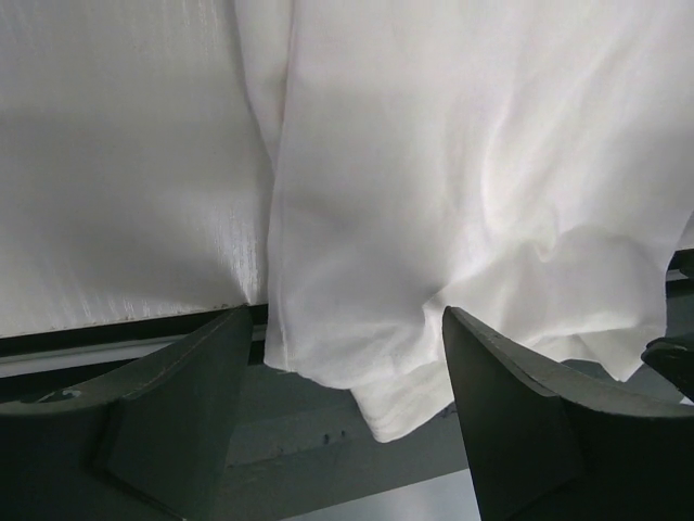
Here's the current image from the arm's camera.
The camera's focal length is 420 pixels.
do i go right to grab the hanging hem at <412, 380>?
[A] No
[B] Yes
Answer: B
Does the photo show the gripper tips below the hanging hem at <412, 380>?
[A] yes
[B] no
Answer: B
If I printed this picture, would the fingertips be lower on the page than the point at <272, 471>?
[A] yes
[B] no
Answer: B
